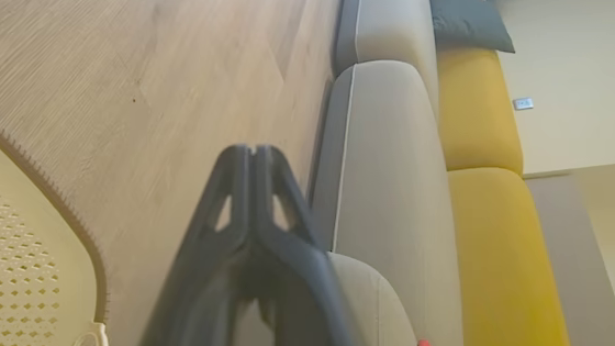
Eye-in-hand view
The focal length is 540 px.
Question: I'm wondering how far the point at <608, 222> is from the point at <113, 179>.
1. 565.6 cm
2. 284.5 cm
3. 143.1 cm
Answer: 2

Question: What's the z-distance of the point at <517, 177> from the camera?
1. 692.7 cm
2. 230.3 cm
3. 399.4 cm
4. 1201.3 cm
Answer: 2

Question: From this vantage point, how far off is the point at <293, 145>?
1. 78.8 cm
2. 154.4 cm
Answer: 2

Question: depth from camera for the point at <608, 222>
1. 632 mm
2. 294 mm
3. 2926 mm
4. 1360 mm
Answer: 3

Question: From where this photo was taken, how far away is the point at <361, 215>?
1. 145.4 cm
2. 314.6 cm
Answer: 1

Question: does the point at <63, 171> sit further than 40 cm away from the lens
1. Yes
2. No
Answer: 1

